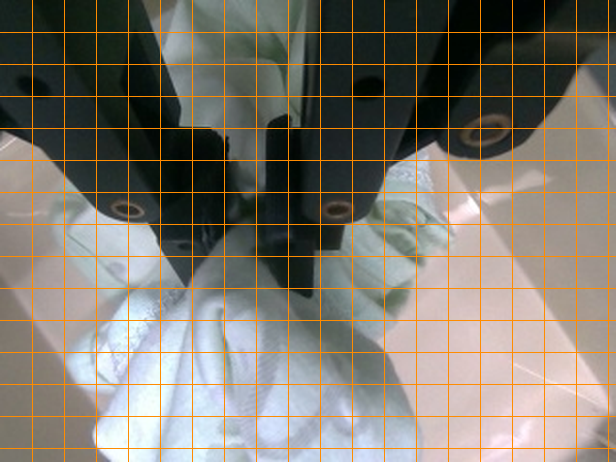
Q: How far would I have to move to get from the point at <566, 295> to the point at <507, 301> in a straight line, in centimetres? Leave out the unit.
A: 2
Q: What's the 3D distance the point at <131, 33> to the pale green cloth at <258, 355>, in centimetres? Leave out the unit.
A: 6
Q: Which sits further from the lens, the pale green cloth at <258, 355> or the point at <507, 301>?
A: point at <507, 301>
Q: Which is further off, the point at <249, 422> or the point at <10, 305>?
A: point at <10, 305>
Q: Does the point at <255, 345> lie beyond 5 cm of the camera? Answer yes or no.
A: Yes.
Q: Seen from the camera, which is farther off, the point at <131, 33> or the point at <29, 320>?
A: point at <29, 320>
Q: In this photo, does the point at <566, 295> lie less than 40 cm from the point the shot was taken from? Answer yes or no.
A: Yes.
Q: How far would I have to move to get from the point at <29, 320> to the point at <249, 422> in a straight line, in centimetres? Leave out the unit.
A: 13
